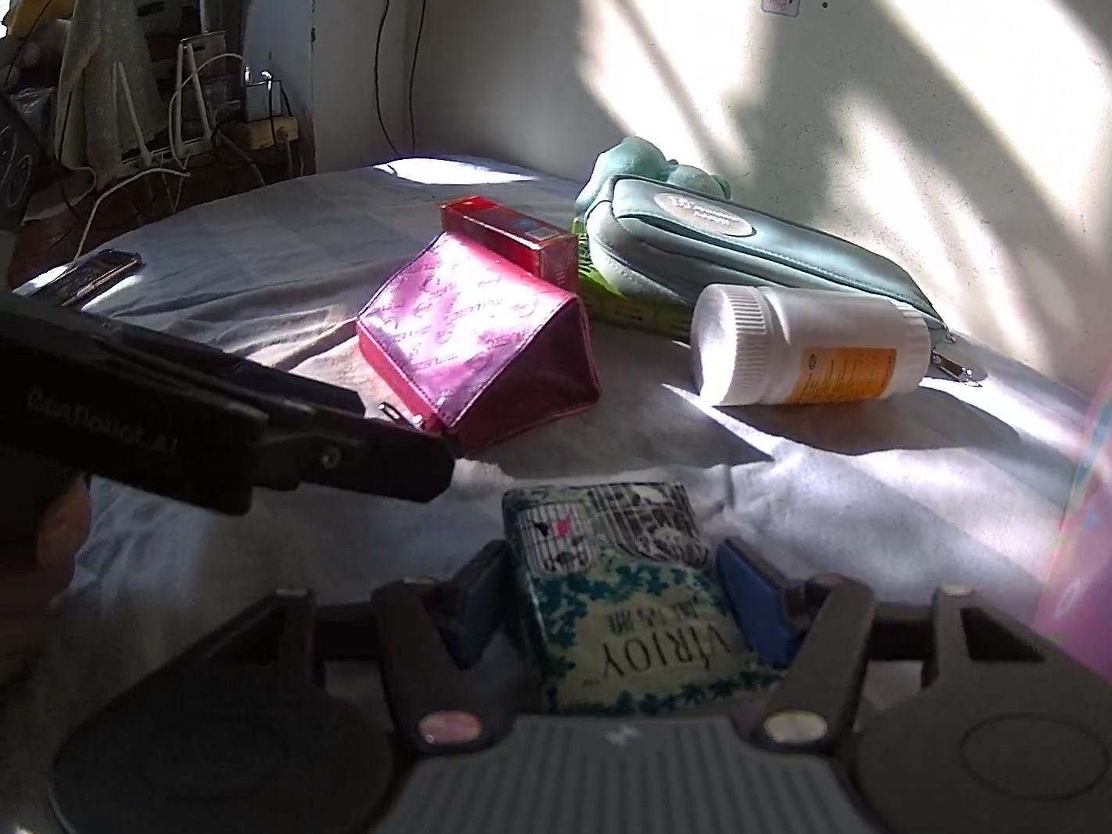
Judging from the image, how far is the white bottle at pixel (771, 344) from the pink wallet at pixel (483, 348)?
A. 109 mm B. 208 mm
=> A
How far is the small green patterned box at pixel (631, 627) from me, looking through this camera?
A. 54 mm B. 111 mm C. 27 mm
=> B
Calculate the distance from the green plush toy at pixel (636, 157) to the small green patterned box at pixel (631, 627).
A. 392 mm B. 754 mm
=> A
